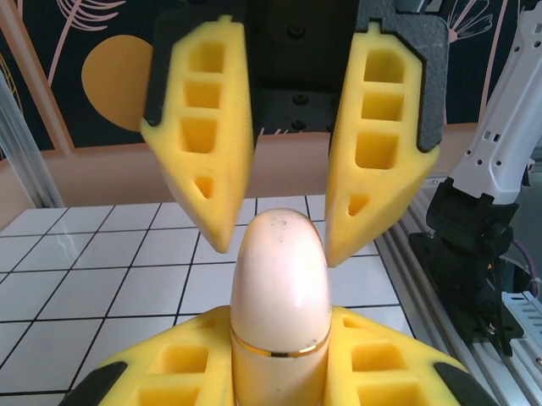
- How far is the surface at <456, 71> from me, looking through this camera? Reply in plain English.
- About 62.5 cm from the camera.
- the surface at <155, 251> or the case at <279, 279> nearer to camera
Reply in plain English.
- The case at <279, 279> is closer to the camera.
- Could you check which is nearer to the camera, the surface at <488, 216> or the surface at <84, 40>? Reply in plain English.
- I'd say the surface at <488, 216>.
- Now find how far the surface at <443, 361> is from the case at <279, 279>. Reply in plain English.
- ~3.5 cm
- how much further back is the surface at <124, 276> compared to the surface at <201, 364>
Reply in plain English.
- 45.2 cm, approximately.
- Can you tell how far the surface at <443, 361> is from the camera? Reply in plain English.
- It's roughly 6.3 cm from the lens.
